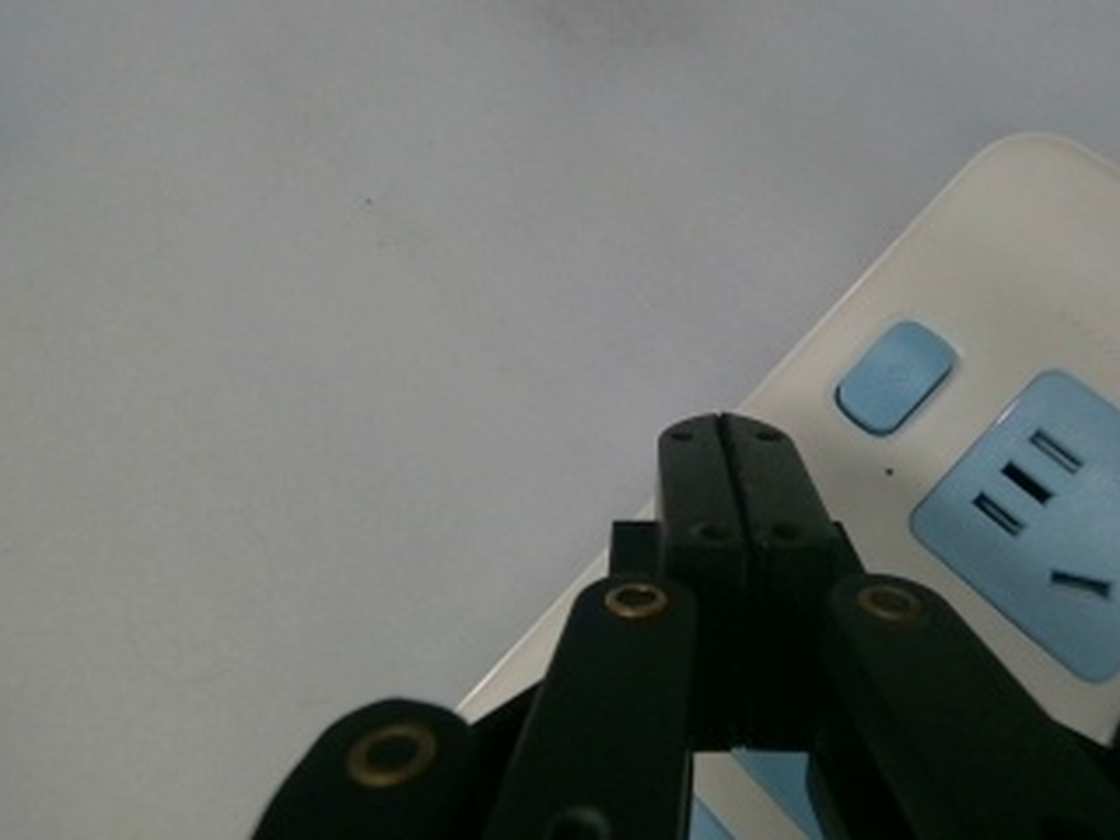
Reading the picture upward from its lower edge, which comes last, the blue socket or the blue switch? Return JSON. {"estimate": "the blue switch"}
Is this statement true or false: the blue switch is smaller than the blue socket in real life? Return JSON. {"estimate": "true"}
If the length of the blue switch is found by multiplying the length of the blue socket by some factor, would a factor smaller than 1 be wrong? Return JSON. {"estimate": "no"}
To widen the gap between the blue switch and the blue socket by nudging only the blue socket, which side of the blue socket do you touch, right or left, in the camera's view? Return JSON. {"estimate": "left"}
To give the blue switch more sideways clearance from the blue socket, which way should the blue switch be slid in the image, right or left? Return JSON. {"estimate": "left"}
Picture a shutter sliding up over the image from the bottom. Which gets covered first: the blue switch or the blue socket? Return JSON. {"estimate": "the blue socket"}
